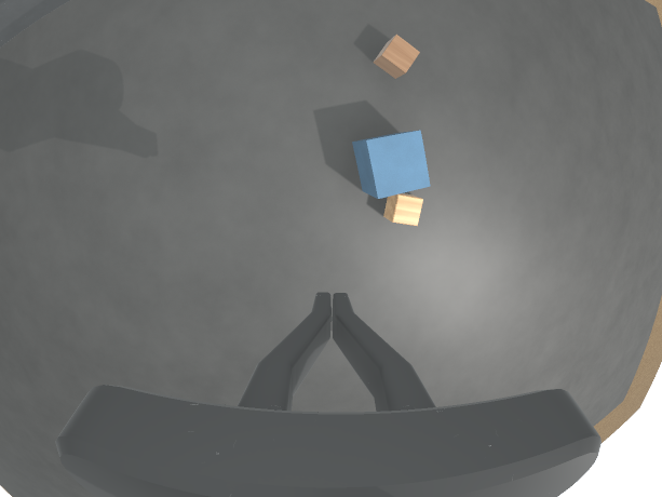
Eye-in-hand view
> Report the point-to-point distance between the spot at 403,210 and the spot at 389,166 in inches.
2
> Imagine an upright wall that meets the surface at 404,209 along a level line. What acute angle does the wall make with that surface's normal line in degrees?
0
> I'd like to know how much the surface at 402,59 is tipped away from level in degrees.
0
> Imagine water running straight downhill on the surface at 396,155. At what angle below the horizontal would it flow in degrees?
0
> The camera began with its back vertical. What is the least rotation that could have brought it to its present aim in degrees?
70
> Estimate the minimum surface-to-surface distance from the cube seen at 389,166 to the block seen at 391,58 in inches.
2
